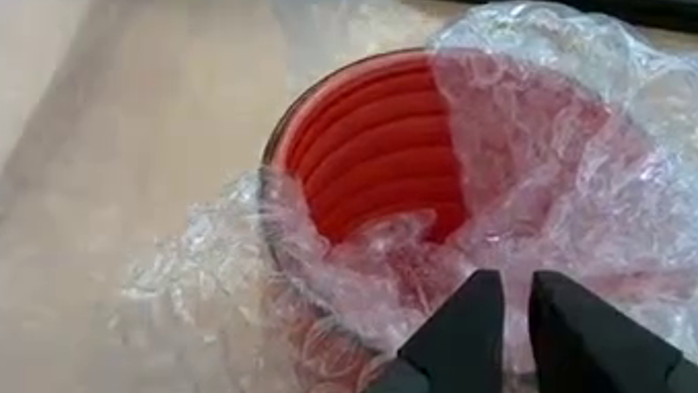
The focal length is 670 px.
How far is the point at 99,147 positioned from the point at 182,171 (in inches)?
1.32

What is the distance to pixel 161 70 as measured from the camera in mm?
304

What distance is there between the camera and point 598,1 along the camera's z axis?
0.362 meters

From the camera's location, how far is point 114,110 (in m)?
0.286

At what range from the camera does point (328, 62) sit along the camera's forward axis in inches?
12.52

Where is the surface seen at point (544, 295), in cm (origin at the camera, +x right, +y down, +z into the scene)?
(2.8, 1.4, 9.3)

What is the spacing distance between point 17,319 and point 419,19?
0.227m

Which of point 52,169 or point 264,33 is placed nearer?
point 52,169

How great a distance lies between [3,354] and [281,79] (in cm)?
15.3

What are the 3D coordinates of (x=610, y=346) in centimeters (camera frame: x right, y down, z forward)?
(3.0, 1.7, 7.3)

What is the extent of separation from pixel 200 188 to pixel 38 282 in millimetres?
62

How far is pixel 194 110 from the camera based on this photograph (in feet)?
0.950

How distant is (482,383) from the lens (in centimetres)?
6.9

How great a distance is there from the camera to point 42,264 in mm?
236

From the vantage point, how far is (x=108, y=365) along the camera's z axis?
0.703ft

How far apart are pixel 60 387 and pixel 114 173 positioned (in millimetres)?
85

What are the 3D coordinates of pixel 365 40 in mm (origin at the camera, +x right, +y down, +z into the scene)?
(9, -77, 331)

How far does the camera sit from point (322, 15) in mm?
341

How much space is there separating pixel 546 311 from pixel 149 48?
0.868 ft
